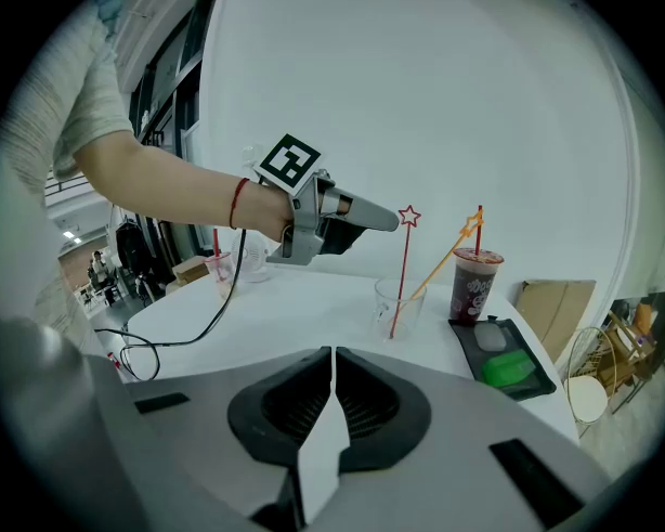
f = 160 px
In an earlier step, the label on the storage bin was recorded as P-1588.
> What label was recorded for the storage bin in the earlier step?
The label recorded for the storage bin was P-1588.
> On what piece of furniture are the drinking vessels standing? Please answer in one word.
Table
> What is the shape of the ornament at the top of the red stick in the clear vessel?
A five-pointed star outline
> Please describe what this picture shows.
A person wearing a gripper device on one hand reaches towards star-topped sticks in a clear cup on a white table, beside a dark drink and a black tray holding a green object.
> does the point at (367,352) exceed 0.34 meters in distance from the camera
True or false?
False.
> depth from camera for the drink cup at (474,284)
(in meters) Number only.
0.229
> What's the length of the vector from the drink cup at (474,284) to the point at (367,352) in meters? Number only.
0.220
